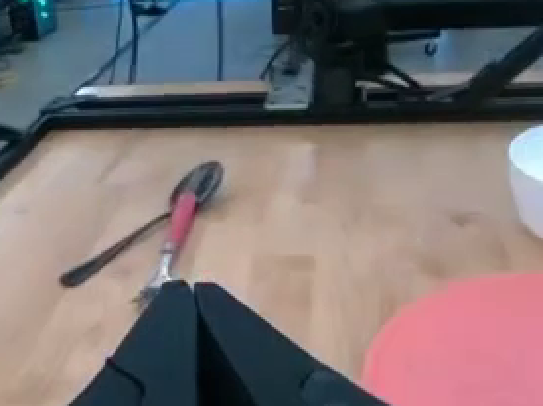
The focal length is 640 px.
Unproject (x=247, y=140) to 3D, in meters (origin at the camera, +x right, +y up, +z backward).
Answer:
(-0.031, 0.072, -0.757)

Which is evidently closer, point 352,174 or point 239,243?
point 239,243

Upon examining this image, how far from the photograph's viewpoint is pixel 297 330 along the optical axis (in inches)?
17.81

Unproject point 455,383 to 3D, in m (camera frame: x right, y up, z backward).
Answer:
(0.103, -0.105, -0.398)

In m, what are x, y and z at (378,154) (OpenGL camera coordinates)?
(0.106, 0.051, -0.706)

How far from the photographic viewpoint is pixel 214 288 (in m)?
0.104

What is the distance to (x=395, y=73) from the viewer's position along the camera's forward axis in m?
0.802

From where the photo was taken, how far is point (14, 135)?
757 millimetres

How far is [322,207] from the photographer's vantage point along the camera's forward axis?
60.5 cm

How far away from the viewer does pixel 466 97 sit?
773 mm

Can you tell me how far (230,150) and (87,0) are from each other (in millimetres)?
5445

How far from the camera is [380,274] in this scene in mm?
510

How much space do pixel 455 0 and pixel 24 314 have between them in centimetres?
83.3

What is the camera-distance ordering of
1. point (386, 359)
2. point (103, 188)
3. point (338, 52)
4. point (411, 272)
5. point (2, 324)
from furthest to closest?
point (338, 52) → point (103, 188) → point (411, 272) → point (2, 324) → point (386, 359)

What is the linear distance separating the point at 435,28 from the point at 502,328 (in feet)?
2.377

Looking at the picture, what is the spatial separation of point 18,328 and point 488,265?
0.355 metres

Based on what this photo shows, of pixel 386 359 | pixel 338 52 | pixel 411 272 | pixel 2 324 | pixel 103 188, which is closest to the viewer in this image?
pixel 386 359

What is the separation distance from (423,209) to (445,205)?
21 mm

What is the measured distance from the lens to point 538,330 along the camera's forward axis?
0.444m

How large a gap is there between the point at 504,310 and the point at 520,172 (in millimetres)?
122

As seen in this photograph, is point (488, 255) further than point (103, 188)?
No

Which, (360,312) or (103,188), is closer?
(360,312)

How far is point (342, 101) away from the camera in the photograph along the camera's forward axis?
783 mm
